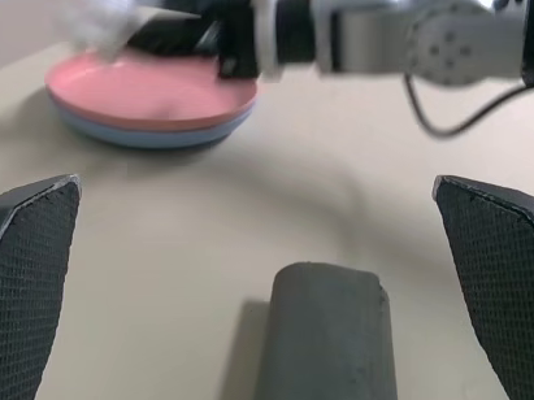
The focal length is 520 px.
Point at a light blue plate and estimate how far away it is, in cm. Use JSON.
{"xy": [139, 139], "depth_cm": 39.4}
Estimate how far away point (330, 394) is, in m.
0.21
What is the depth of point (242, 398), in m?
0.23
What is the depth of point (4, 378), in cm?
6.7
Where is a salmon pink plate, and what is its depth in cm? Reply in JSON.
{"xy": [148, 105], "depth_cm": 47.8}
